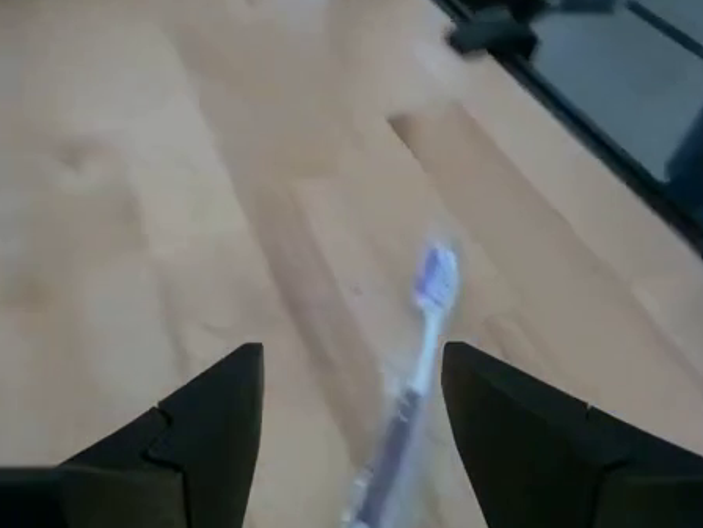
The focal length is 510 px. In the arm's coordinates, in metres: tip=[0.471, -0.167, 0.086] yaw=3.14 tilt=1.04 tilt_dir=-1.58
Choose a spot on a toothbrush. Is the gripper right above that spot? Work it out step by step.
Toothbrush: at (399, 440)
Where the gripper would land: (335, 480)
Error right in the picture ≈ 0.024 m
Error up in the picture ≈ 0.013 m
Picture right, in the arm's axes = (cos(yaw), sin(yaw)) = (cos(3.14), sin(3.14)) = (-1.000, 0.002)
Picture up, in the arm's axes = (-sin(yaw), cos(yaw)) = (-0.002, -1.000)
Move = error right · picture right + error up · picture up = 0.024 · (-1.000, 0.002) + 0.013 · (-0.002, -1.000) = (-0.024, -0.013) m
New position = tip + move = (0.471, -0.167) + (-0.024, -0.013) = (0.447, -0.180) m
Length of the move = √((-0.024)² + (-0.013)²) = 0.027 m
Lined up (within 0.02 m)? 0.027 ≥ 0.02, so no
